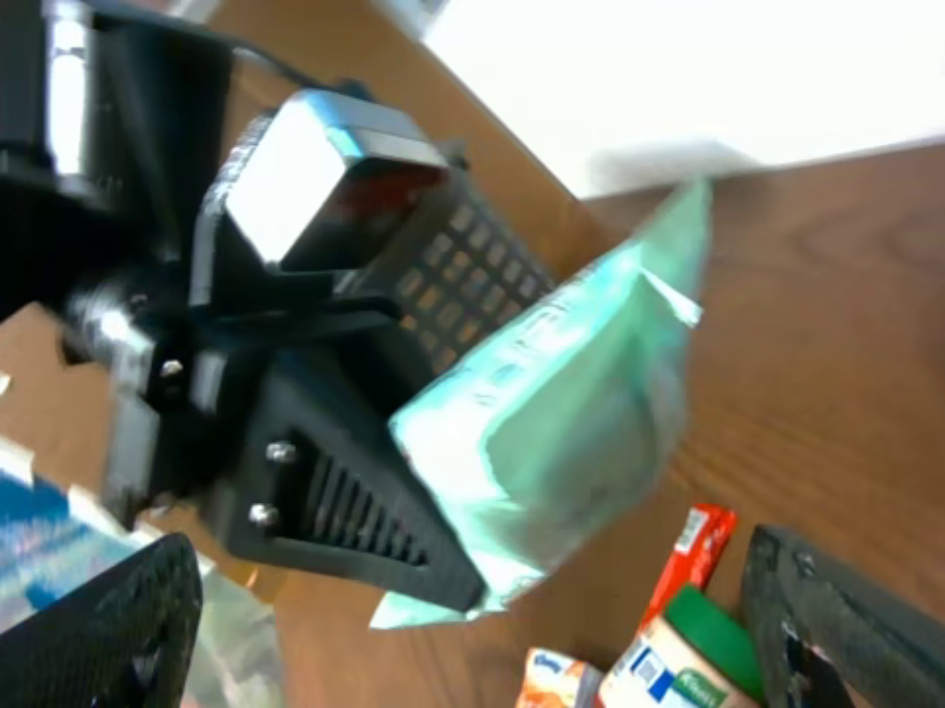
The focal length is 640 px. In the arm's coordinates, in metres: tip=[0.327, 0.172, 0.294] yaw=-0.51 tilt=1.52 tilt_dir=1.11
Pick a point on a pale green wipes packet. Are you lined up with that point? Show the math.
Pale green wipes packet: at (536, 435)
Going straight down, the gripper lands: below the image
Error right in the image ≈ 0.012 m
Error up in the image ≈ 0.031 m
Image right, in the arm's axes = (cos(yaw), sin(yaw)) = (cos(-0.51), sin(-0.51)) = (0.873, -0.488)
Image up, in the arm's axes = (-sin(yaw), cos(yaw)) = (0.488, 0.873)
Move = error right · image right + error up · image up = 0.012 · (0.873, -0.488) + 0.031 · (0.488, 0.873) = (0.026, 0.021) m
New position = tip + move = (0.327, 0.172) + (0.026, 0.021) = (0.353, 0.193) m
Length of the move = √(0.026² + 0.021²) = 0.033 m
Lined up (within 0.02 m)? 0.033 ≥ 0.02, so no
